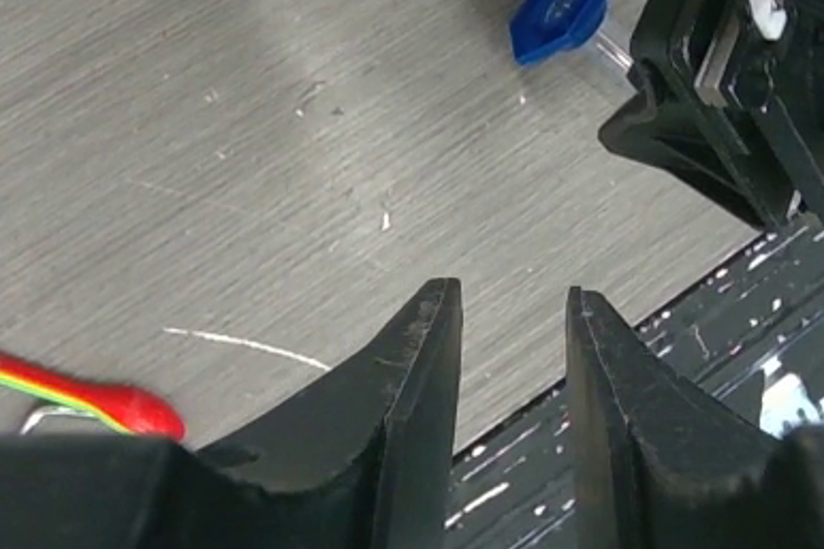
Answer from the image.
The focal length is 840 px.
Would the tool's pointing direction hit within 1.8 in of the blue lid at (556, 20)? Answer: no
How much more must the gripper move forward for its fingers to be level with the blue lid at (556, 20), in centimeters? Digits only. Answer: 18.8
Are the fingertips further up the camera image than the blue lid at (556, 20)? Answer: no
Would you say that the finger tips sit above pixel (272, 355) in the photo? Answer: yes
